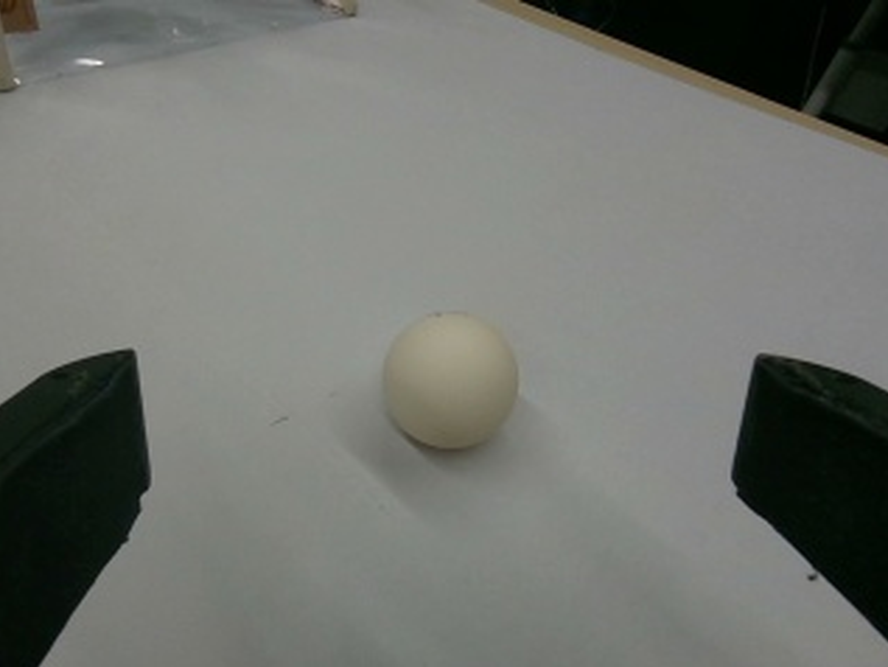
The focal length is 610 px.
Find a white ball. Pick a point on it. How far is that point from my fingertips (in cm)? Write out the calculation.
Where the fingertips would meet: pixel (436, 370), depth ~ 11.2 cm
White ball: pixel (449, 376), depth ~ 16.2 cm
Ahead = object depth - fingertip depth = 16.2 - 11.2 = 5.0 cm
Right of the fingertips ~ 0.7 cm
Down from the fingertips ~ 0.5 cm
Straight-line distance = sqrt(ahead**2 + right**2 + down**2) = sqrt(5.0**2 + 0.7**2 + 0.5**2) = 5.1 cm
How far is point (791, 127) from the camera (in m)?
0.372
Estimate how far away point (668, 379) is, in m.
0.213
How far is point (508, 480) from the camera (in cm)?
17.7
